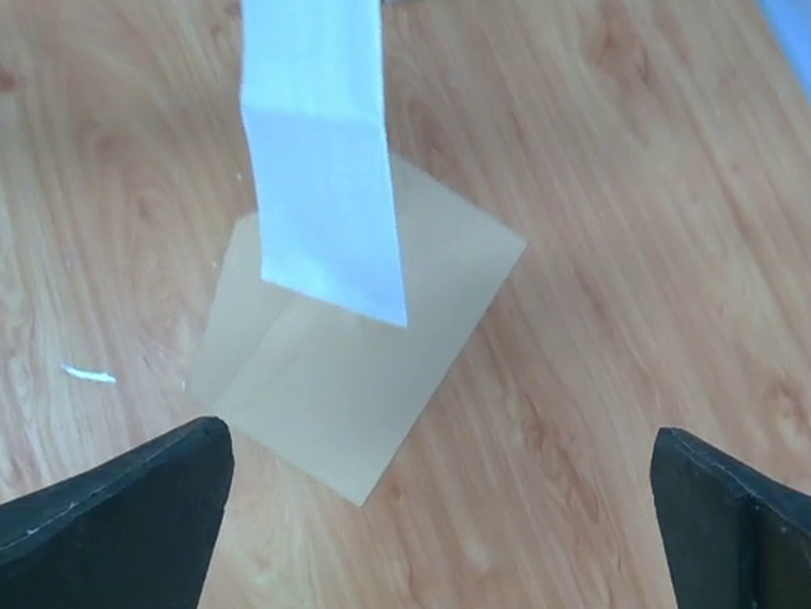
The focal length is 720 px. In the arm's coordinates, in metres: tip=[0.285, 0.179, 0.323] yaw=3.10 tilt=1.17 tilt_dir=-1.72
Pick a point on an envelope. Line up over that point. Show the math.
Envelope: at (319, 379)
Going straight down, the gripper lands at: (344, 521)
Gap right in the image: about -0.020 m
Gap up in the image: about 0.089 m
Image right, in the arm's axes = (cos(yaw), sin(yaw)) = (cos(3.10), sin(3.10)) = (-0.999, 0.042)
Image up, in the arm's axes = (-sin(yaw), cos(yaw)) = (-0.042, -0.999)
Move = gap right * image right + gap up * image up = -0.020 * (-0.999, 0.042) + 0.089 * (-0.042, -0.999) = (0.016, -0.090) m
Target = tip + move = (0.285, 0.179) + (0.016, -0.090) = (0.301, 0.089) m
Length of the move = sqrt(0.016^2 + (-0.090)^2) = 0.091 m
Lined up before the move (within 0.02 m)? 0.091 >= 0.02, so no
